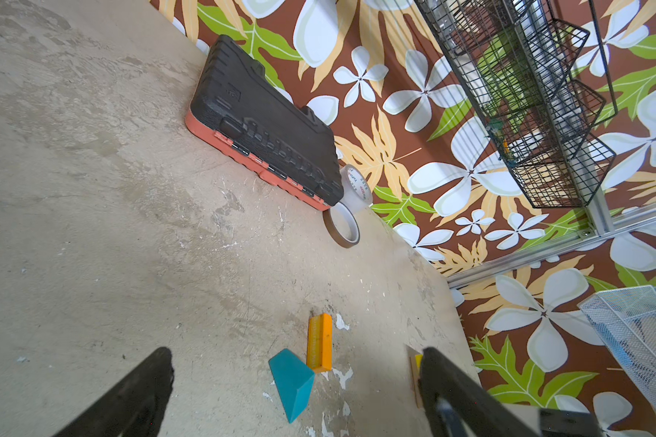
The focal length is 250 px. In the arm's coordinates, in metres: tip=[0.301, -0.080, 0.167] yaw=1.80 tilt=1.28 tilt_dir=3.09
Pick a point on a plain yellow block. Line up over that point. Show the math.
Plain yellow block: pixel (318, 362)
Spot straight below the gripper: (147, 408)
Offset right in the image: about 0.159 m
Offset up in the image: about 0.046 m
Image right, in the arm's axes = (cos(yaw), sin(yaw)) = (cos(1.80), sin(1.80)) = (-0.227, 0.974)
Image up, in the arm's axes = (-sin(yaw), cos(yaw)) = (-0.974, -0.227)
Move = offset right * image right + offset up * image up = 0.159 * (-0.227, 0.974) + 0.046 * (-0.974, -0.227) = (-0.081, 0.144) m
New position = tip + move = (0.301, -0.080) + (-0.081, 0.144) = (0.220, 0.064) m
Distance to move = sqrt((-0.081)^2 + 0.144^2) = 0.165 m
Lined up before moving (within 0.02 m)? 0.165 >= 0.02, so no
